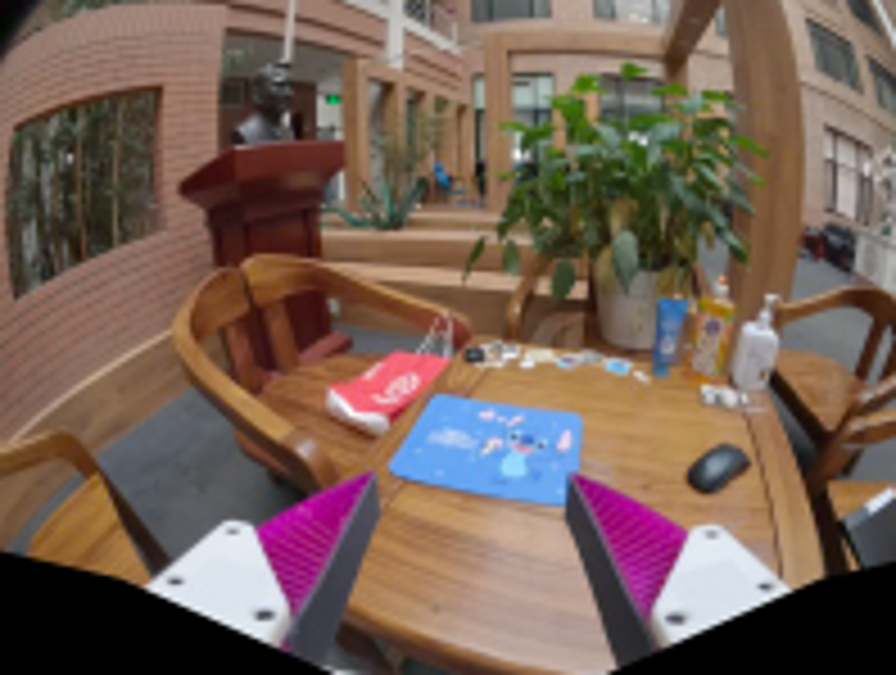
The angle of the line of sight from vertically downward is 65°.
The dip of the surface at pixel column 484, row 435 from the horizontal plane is 1°.
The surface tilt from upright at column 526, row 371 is 90°.
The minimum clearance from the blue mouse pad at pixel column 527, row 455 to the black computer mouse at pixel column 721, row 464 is 16.6 centimeters.
